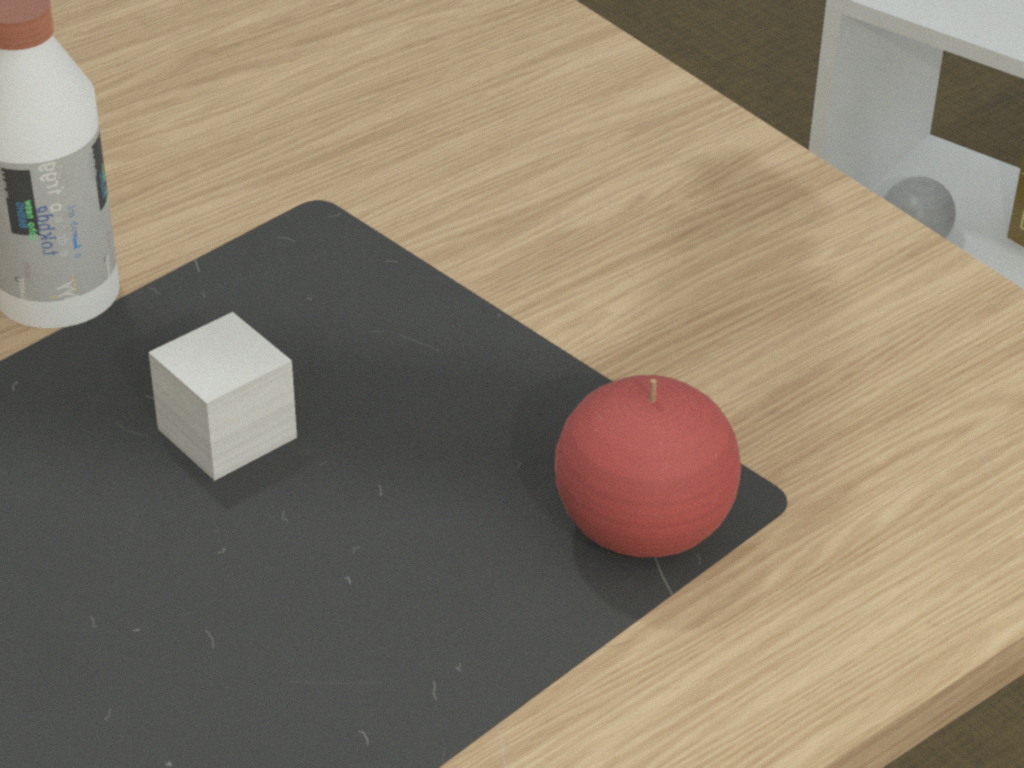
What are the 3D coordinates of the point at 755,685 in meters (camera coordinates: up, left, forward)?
(-0.114, -0.092, 0.830)

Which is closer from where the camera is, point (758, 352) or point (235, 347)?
point (235, 347)

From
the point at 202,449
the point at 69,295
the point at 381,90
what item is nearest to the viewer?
the point at 202,449

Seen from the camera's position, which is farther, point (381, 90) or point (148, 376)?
point (381, 90)

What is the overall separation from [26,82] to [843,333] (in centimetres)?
37.8

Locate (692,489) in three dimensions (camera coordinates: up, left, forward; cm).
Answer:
(-4.1, -6.9, 84.0)

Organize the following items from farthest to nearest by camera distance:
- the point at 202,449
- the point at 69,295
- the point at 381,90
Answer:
1. the point at 381,90
2. the point at 69,295
3. the point at 202,449

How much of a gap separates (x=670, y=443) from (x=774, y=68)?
1.69m

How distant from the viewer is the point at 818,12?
2564 mm

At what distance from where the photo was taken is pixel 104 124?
1119mm

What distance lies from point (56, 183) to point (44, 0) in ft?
0.26

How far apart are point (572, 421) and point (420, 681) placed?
4.68 inches

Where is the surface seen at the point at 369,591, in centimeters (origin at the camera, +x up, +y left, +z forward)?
(-8.2, 5.6, 86.5)

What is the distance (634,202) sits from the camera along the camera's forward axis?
107.2 centimetres

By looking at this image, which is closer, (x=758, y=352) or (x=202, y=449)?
(x=202, y=449)

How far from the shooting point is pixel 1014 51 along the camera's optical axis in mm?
1938

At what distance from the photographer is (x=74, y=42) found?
118.0 centimetres

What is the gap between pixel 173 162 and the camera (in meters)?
1.09

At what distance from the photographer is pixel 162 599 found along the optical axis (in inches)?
33.86

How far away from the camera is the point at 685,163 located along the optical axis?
1098mm

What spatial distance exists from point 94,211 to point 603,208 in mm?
251

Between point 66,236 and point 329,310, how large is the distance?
0.12 meters

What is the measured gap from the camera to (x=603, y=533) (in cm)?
85.4
